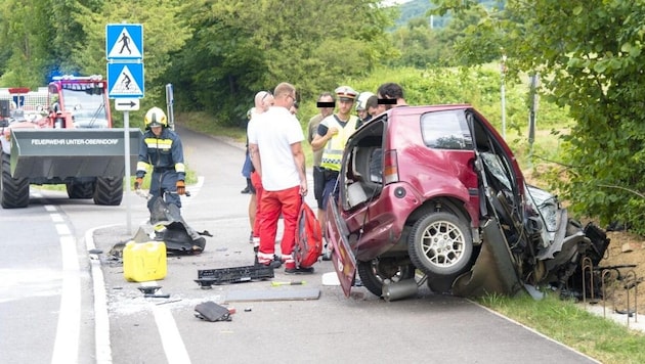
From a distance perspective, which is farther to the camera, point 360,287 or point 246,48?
point 246,48

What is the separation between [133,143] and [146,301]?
10546 millimetres

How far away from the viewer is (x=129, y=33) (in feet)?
49.4

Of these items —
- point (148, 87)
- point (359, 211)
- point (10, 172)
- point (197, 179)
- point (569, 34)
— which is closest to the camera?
point (359, 211)

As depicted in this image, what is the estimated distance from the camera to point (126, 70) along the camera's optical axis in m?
15.2

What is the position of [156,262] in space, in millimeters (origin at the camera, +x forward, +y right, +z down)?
(11242, -1686, 815)

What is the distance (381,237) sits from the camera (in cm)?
934

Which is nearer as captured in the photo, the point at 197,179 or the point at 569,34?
the point at 569,34

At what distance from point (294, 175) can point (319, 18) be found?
131 feet

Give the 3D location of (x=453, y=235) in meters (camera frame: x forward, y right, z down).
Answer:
(9.32, 1.10, 0.45)

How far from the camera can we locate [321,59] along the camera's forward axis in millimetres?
50406

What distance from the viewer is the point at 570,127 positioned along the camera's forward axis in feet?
42.5

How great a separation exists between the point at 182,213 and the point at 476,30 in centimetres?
856

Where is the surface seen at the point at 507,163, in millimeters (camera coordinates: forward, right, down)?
(9805, 1634, -167)

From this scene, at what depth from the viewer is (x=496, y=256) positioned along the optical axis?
9164mm

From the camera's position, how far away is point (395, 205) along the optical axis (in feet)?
30.3

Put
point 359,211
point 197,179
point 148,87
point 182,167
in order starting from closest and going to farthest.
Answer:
point 359,211, point 182,167, point 197,179, point 148,87

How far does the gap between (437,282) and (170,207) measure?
5.30 m

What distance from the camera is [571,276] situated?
10453mm

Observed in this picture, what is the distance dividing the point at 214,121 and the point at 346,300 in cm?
5030

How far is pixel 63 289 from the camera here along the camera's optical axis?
10953 millimetres

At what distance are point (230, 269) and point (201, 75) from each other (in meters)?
48.4

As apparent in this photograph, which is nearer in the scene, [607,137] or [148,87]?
[607,137]
